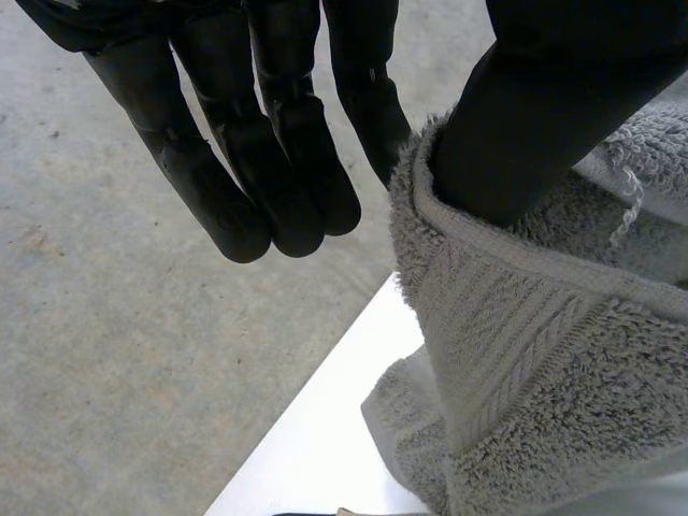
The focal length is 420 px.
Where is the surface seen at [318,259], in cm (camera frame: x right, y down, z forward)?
(-4.2, -0.3, 67.1)

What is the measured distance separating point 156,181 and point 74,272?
164 millimetres

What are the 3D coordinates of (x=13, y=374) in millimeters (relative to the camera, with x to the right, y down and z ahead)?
(-419, 143, 528)

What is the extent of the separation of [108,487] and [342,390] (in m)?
0.343

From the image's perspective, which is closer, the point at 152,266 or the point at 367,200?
the point at 152,266

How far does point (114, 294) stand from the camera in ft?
1.875

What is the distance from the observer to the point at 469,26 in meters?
0.803

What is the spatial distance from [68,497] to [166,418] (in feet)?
0.476

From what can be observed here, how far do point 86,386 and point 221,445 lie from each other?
0.200 meters

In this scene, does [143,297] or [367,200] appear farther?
[367,200]

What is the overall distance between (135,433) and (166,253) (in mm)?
250

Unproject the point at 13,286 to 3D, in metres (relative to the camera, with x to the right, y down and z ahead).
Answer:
(-0.424, 0.032, 0.534)

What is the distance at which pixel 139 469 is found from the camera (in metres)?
0.568

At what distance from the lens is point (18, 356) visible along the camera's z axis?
0.531m

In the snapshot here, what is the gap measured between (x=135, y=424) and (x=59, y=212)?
0.303m

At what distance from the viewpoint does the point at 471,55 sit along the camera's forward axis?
800 millimetres

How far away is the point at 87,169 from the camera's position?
0.571 metres

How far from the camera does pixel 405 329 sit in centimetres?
51.2

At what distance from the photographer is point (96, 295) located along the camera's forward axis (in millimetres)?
564

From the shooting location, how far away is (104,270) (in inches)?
22.43
